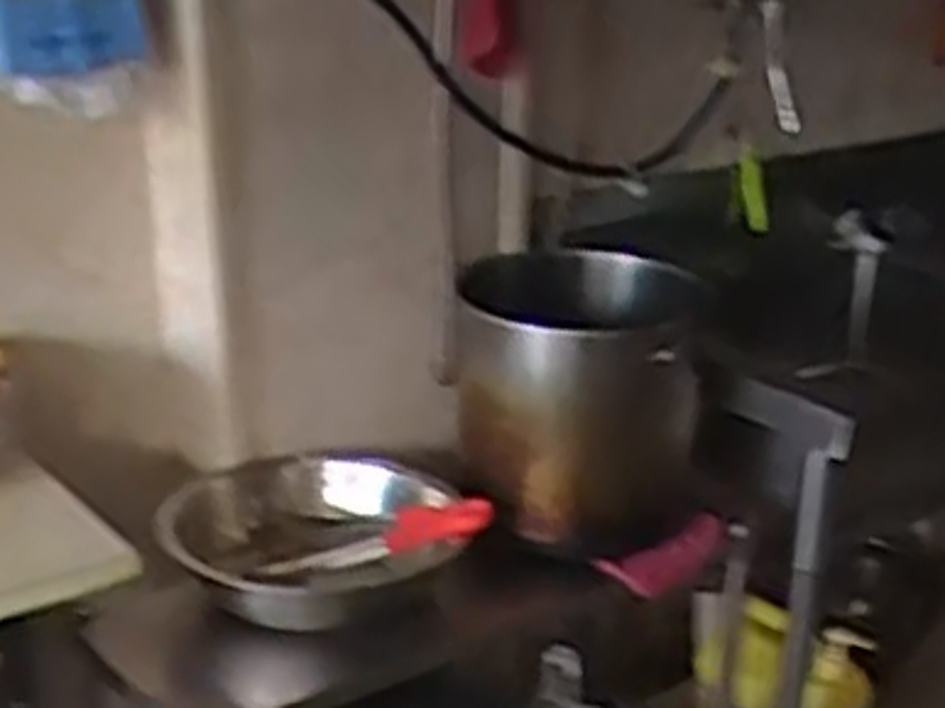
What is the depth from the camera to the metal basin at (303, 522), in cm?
168.5
